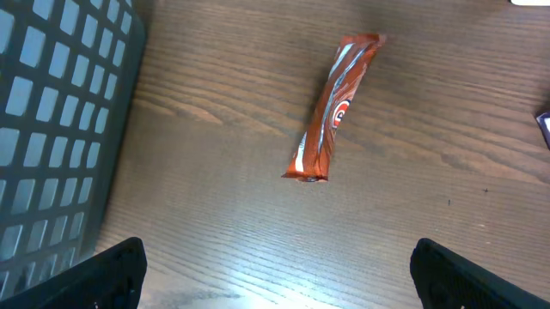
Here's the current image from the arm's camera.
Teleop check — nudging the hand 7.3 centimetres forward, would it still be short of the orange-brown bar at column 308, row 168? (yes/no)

yes

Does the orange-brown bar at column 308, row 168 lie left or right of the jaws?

right

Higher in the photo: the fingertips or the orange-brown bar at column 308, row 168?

the orange-brown bar at column 308, row 168

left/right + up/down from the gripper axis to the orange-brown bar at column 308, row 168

right by 3.0 centimetres, down by 5.7 centimetres

